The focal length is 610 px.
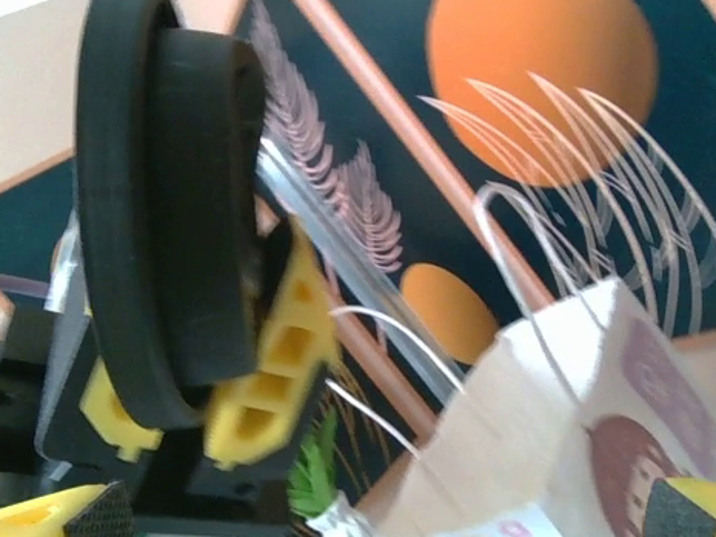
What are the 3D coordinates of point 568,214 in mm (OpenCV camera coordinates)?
(217, -55, 622)

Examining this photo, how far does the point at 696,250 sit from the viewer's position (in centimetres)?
54.3

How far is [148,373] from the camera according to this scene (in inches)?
4.03

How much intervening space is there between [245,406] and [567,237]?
21.49 inches

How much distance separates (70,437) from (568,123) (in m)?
0.529

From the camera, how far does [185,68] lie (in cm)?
10.2

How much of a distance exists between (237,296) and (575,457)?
217 millimetres

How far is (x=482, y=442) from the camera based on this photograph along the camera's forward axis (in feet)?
1.322

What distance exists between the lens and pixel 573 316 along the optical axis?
42.2 centimetres

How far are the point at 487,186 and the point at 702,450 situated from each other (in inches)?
15.40

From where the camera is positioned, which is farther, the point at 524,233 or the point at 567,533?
the point at 524,233

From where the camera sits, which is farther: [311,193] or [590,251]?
[311,193]

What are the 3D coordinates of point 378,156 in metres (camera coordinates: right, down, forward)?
(0.026, -0.142, 0.779)

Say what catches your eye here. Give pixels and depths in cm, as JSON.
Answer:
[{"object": "paper bag", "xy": [605, 485], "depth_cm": 27.2}, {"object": "lid", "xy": [167, 208], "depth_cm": 9.8}]

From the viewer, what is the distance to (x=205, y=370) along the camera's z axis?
0.359 feet

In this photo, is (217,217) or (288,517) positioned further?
(288,517)

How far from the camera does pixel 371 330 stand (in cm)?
92.5

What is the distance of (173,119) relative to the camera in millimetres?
99
